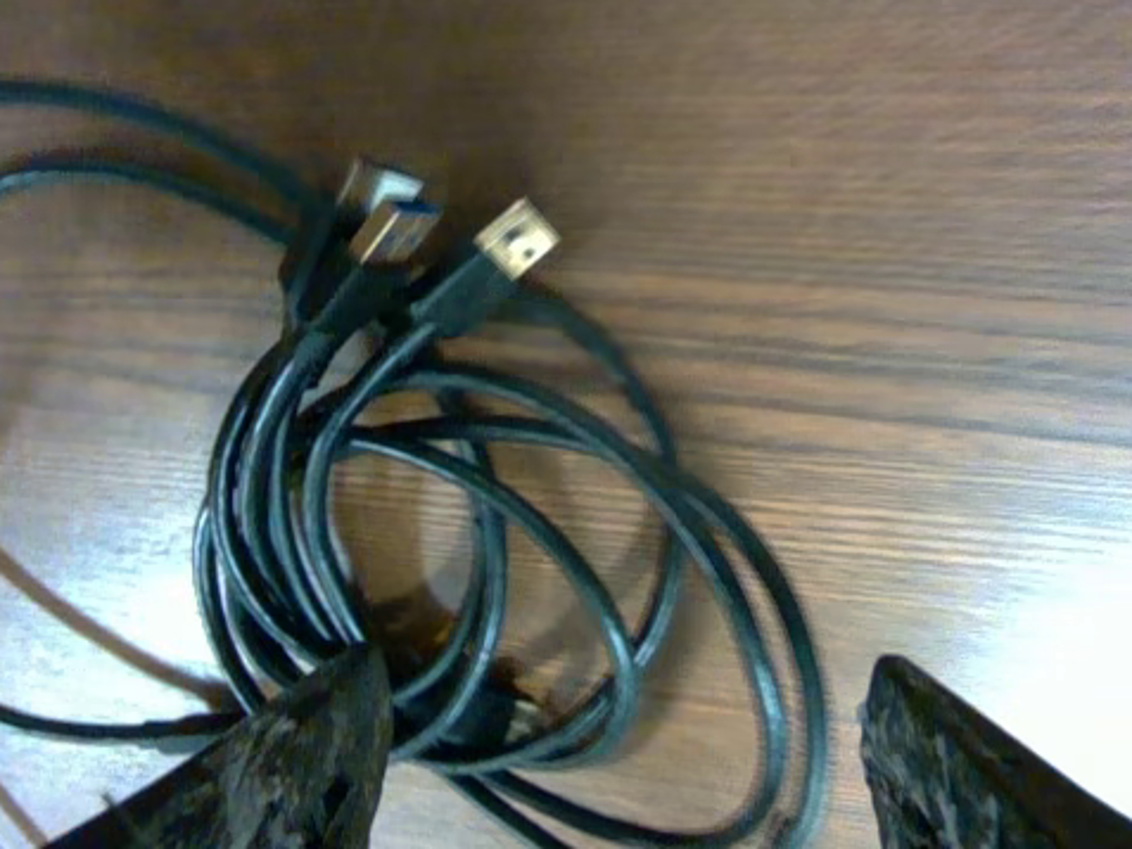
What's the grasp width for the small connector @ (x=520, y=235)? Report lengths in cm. 1.3 cm
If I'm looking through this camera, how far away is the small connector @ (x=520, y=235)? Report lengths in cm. 15.4 cm
